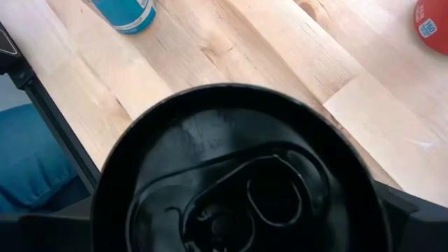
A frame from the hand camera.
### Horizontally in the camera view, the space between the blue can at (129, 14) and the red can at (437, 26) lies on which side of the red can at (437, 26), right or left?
left

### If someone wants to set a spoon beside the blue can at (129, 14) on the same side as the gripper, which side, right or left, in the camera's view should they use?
right

